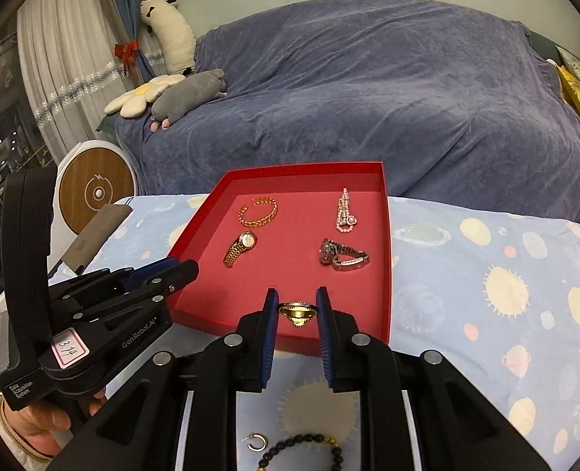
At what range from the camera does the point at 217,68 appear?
114.5 cm

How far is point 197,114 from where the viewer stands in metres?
0.930

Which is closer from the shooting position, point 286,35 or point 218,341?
point 218,341

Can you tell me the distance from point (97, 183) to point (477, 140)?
151.8 cm

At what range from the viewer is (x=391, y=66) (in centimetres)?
73.8

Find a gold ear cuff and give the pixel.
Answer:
(256, 441)

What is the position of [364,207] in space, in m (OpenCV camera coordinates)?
(0.100, -0.037, 0.308)

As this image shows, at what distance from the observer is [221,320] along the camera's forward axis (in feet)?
0.781

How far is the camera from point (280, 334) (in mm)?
163

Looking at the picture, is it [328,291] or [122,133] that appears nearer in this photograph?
[328,291]

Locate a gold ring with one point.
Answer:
[298, 311]

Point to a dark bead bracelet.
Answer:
(300, 459)

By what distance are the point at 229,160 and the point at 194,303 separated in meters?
0.707

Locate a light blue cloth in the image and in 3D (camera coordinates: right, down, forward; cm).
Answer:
(490, 275), at (22.2, 4.6, 19.3)

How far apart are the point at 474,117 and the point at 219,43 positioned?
1.421 m

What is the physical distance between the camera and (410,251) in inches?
9.54

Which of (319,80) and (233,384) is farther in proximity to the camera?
(319,80)

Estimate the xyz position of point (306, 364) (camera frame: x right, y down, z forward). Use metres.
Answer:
(0.014, 0.114, 0.188)

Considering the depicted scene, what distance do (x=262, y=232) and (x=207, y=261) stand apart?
0.084 meters

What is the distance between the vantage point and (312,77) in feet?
2.877

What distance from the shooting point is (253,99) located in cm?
89.8
